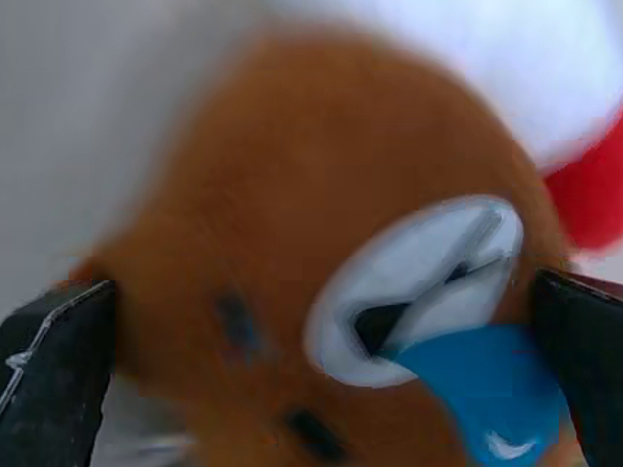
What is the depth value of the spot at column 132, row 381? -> 9.3 cm
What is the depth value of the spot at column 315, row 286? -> 8.7 cm
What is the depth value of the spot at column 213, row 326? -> 8.6 cm
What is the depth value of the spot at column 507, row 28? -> 11.7 cm
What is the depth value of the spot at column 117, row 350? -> 9.2 cm
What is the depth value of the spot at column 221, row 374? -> 8.7 cm
